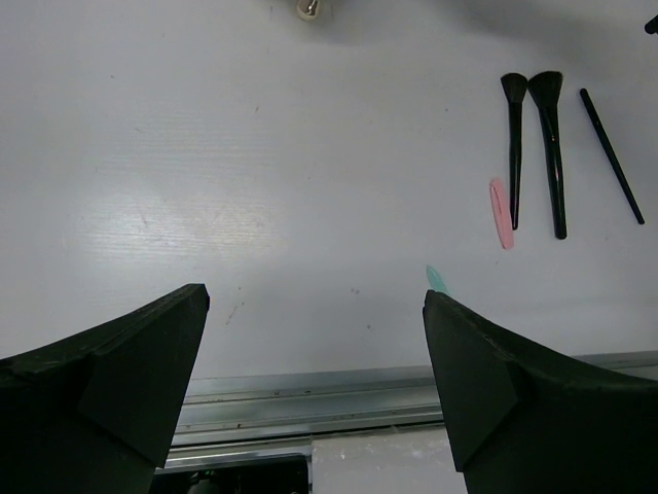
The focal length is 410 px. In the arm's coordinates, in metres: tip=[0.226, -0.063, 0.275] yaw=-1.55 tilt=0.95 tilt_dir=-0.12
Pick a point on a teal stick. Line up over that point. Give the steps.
Teal stick: pixel (437, 279)
Where the gripper would land: (277, 281)
Gap right in the image ≈ 0.172 m
Gap up in the image ≈ 0.002 m
Image right, in the arm's axes = (cos(yaw), sin(yaw)) = (cos(-1.55), sin(-1.55)) = (0.021, -1.000)
Image up, in the arm's axes = (-sin(yaw), cos(yaw)) = (1.000, 0.021)
Move = gap right × image right + gap up × image up = 0.172 × (0.021, -1.000) + 0.002 × (1.000, 0.021) = (0.006, -0.172) m
Goal = tip + move = (0.226, -0.063) + (0.006, -0.172) = (0.232, -0.235) m
Distance to move = √(0.006² + (-0.172)²) = 0.172 m
Lined up before moving (within 0.02 m)? 0.172 ≥ 0.02, so no
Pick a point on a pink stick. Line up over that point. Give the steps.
Pink stick: pixel (501, 213)
Where the gripper would land: (277, 281)
Gap right in the image ≈ 0.247 m
Gap up in the image ≈ 0.076 m
Image right, in the arm's axes = (cos(yaw), sin(yaw)) = (cos(-1.55), sin(-1.55)) = (0.021, -1.000)
Image up, in the arm's axes = (-sin(yaw), cos(yaw)) = (1.000, 0.021)
Move = gap right × image right + gap up × image up = 0.247 × (0.021, -1.000) + 0.076 × (1.000, 0.021) = (0.081, -0.245) m
Goal = tip + move = (0.226, -0.063) + (0.081, -0.245) = (0.307, -0.308) m
Distance to move = √(0.081² + (-0.245)²) = 0.258 m
Lined up before moving (within 0.02 m)? 0.258 ≥ 0.02, so no
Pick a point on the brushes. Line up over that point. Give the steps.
Brushes: pixel (514, 144)
Where the gripper would land: (277, 281)
Gap right in the image ≈ 0.262 m
Gap up in the image ≈ 0.153 m
Image right, in the arm's axes = (cos(yaw), sin(yaw)) = (cos(-1.55), sin(-1.55)) = (0.021, -1.000)
Image up, in the arm's axes = (-sin(yaw), cos(yaw)) = (1.000, 0.021)
Move = gap right × image right + gap up × image up = 0.262 × (0.021, -1.000) + 0.153 × (1.000, 0.021) = (0.159, -0.259) m
Goal = tip + move = (0.226, -0.063) + (0.159, -0.259) = (0.385, -0.322) m
Distance to move = √(0.159² + (-0.259)²) = 0.304 m
Lined up before moving (within 0.02 m)? 0.304 ≥ 0.02, so no
